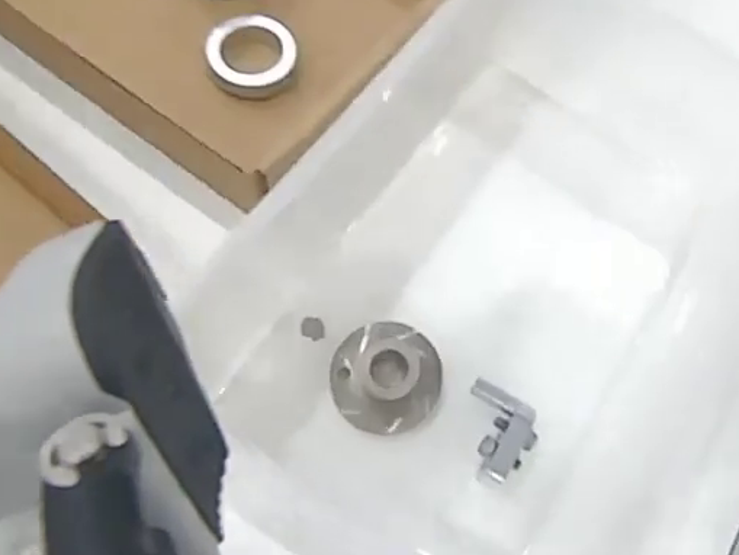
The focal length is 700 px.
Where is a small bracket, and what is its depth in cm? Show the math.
Position in the image: (505, 436)
Endpoints: (502, 390), (510, 476)
Apparent span = √((510 - 502)² + (476 - 390)²) = 86 px
True span ≈ 4.2 cm
Depth = focal length × true span / apparent span = 700 × 4.2 / 86 = 34.2 cm
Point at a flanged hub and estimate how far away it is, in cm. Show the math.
Position in the image: (385, 378)
Endpoints: (386, 321), (386, 436)
Apparent span = 436 - 321 = 115 px
True span ≈ 5.7 cm
Depth = focal length × true span / apparent span = 700 × 5.7 / 115 = 34.7 cm
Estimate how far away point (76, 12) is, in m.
0.403
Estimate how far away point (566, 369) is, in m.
0.376
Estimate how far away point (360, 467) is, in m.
0.336
